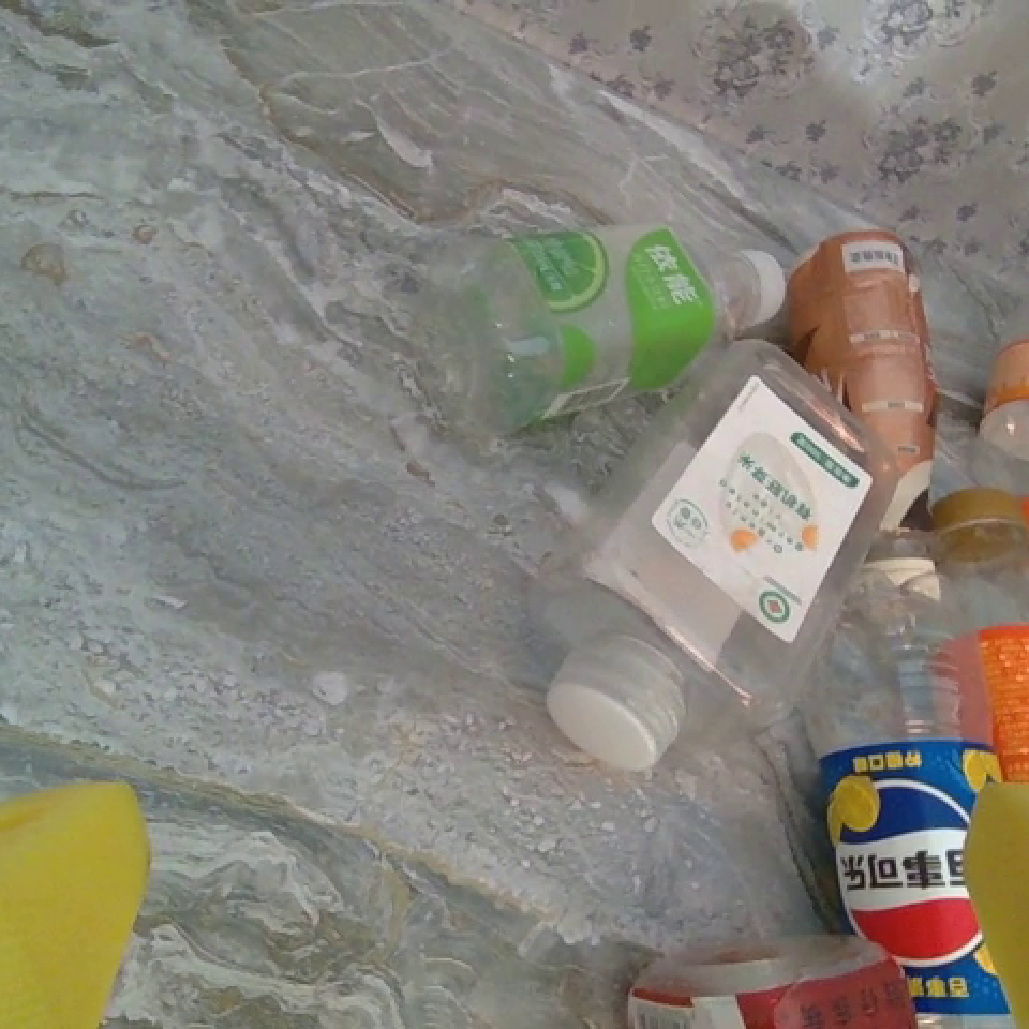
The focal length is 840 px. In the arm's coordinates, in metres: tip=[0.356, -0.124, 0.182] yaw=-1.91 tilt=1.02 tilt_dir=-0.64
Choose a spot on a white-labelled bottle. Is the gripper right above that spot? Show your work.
White-labelled bottle: pixel (691, 594)
Spot straight below the gripper: (291, 917)
Offset right in the picture ~ 0.098 m
Offset up in the picture ~ 0.090 m
Picture right, in the arm's axes = (cos(yaw), sin(yaw)) = (cos(-1.91), sin(-1.91)) = (-0.333, -0.943)
Picture up, in the arm's axes = (-sin(yaw), cos(yaw)) = (0.943, -0.333)
Move = offset right * picture right + offset up * picture up = 0.098 * (-0.333, -0.943) + 0.090 * (0.943, -0.333) = (0.052, -0.122) m
New position = tip + move = (0.356, -0.124) + (0.052, -0.122) = (0.408, -0.246) m
Length of the move = sqrt(0.052**2 + (-0.122)**2) = 0.133 m
Lined up (within 0.02 m)? 0.133 >= 0.02, so no
